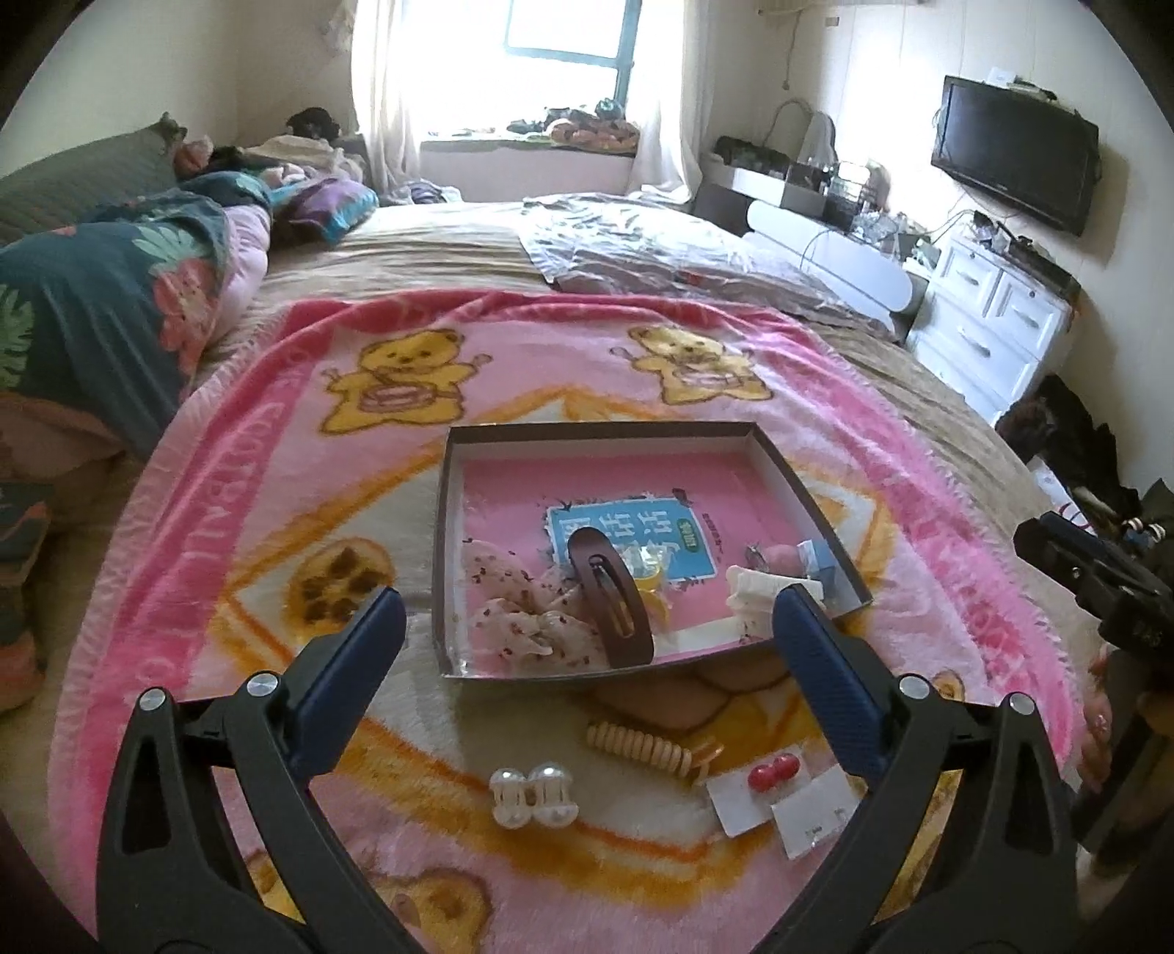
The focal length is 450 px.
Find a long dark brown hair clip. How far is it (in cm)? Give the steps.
Pixel: (617, 610)
Endpoints: (586, 607), (635, 587)
Span in pixels = √((635 - 586)² + (607 - 587)²) = 53 px
True span ≈ 3.4 cm
Distance = focal length × true span / span in pixels = 450 × 3.4 / 53 = 28.9 cm
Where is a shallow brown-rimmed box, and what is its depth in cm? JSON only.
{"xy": [564, 439], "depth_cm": 40.9}
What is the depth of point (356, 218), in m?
1.092
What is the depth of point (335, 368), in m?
0.501
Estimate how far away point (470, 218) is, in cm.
119.4
